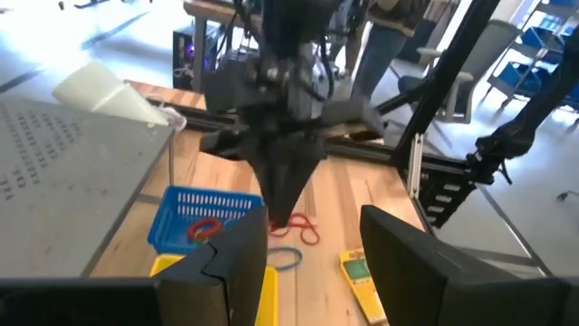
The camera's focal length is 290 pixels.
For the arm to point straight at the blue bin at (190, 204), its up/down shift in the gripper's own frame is 17 cm down.
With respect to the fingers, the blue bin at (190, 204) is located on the left.
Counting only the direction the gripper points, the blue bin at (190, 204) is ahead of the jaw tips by 33 cm.
